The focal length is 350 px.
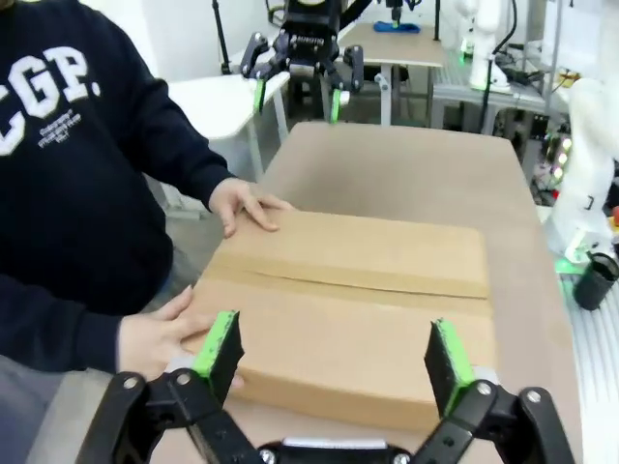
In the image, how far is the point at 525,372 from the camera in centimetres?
38.0

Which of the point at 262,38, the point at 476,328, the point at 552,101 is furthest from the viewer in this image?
the point at 552,101

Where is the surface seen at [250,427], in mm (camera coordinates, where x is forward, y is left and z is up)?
(379, 72, -231)

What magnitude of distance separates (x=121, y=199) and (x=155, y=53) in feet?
4.689

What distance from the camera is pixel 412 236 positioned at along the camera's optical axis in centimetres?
44.4

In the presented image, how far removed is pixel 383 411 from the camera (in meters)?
0.324

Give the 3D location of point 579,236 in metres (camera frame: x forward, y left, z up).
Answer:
(0.612, -0.595, 0.002)

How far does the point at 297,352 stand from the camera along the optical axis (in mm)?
342

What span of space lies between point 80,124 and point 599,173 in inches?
36.72

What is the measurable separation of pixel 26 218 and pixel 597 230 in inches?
41.50

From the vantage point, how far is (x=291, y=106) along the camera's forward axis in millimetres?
2838

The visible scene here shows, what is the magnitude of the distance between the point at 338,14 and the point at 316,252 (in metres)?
0.312

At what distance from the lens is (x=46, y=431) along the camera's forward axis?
0.401 meters

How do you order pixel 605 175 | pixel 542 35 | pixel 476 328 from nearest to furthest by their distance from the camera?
pixel 476 328 < pixel 605 175 < pixel 542 35

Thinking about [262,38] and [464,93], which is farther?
[464,93]

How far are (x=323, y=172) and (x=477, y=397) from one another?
69.9 centimetres

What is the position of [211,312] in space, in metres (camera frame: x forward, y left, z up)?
(0.387, 0.114, -0.087)

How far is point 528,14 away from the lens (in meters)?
1.556

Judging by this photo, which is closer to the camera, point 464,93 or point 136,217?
point 136,217

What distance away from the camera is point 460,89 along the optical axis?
4.765 ft

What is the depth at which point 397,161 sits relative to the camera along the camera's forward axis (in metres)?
0.766

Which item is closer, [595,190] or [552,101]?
[595,190]

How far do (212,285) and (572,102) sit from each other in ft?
2.545
